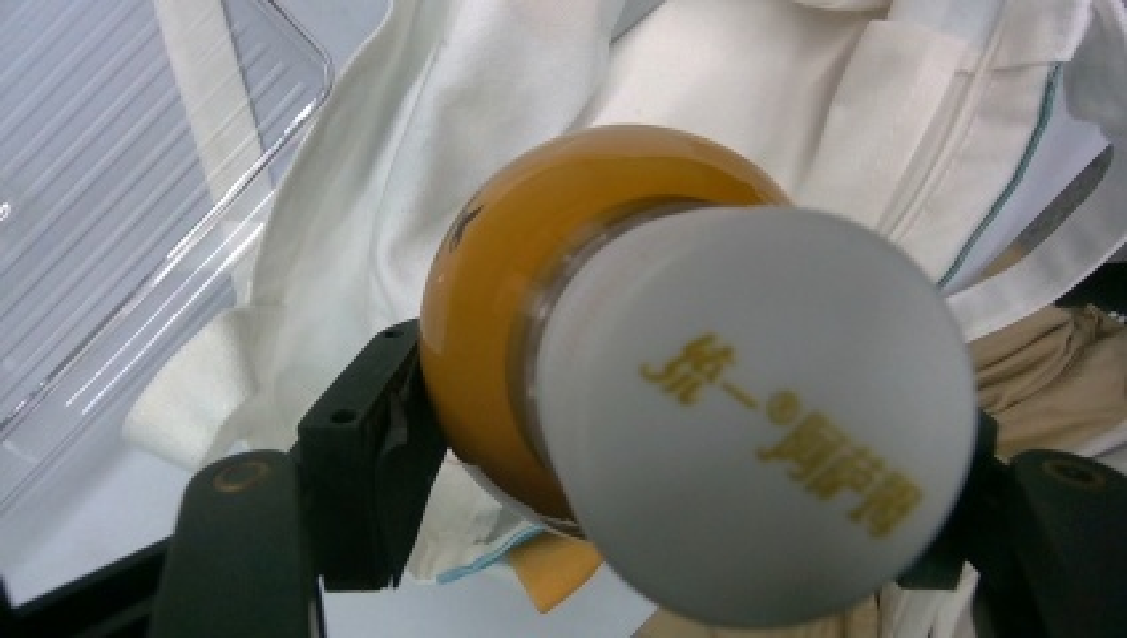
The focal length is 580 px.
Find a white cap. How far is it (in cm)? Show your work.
Location: (753, 378)
Endpoints: (570, 502), (948, 313)
Size in the image = √((948 − 570)² + (502 − 313)²) = 423 px
True size ≈ 3.7 cm
Depth = focal length × true size ÷ size in the image = 580 × 3.7 ÷ 423 = 5.1 cm
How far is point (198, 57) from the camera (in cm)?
22.1
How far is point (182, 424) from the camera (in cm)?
15.5
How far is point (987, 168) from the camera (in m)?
0.20
